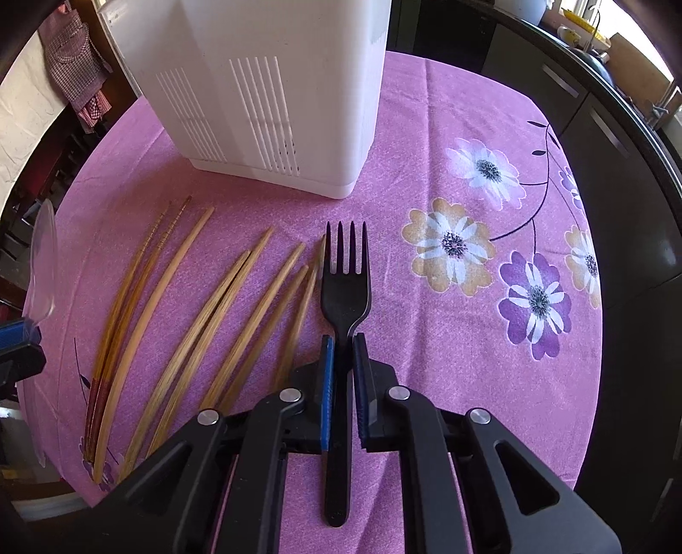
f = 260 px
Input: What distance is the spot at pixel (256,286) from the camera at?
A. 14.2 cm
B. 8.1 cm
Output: A. 14.2 cm
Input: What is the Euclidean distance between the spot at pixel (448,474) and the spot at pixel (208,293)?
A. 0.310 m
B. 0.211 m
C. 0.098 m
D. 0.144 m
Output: D. 0.144 m
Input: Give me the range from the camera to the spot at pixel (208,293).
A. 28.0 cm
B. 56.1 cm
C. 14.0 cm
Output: C. 14.0 cm
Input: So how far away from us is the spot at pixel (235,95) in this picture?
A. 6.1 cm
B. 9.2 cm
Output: B. 9.2 cm
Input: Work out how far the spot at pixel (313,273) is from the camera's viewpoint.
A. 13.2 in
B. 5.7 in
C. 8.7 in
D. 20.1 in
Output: B. 5.7 in
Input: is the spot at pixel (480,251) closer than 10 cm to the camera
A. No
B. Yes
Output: A. No
